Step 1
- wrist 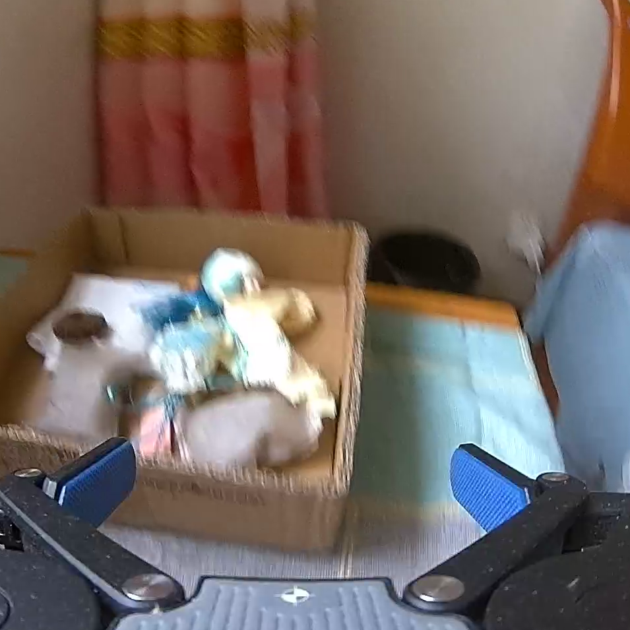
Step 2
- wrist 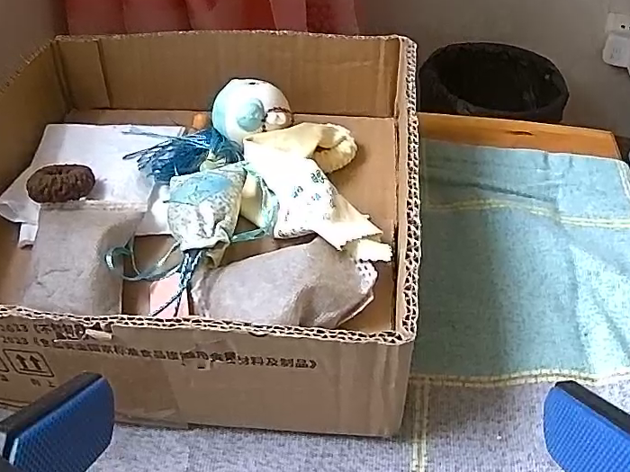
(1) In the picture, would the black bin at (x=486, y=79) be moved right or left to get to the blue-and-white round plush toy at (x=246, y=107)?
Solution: Left
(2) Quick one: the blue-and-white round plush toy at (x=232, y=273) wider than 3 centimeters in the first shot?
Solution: Yep
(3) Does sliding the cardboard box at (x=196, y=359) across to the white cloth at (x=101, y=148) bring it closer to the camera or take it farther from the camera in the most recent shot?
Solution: Farther
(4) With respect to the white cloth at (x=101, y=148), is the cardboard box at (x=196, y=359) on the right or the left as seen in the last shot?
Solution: Right
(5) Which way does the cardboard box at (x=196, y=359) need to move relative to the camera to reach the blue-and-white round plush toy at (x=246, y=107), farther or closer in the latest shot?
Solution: Farther
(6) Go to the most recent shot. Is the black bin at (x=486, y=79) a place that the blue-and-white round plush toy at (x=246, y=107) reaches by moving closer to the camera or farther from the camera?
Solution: Farther
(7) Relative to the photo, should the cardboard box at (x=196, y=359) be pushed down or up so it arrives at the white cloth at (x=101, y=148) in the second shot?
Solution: Up
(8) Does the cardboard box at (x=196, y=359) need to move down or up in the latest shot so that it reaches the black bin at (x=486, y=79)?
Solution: Up
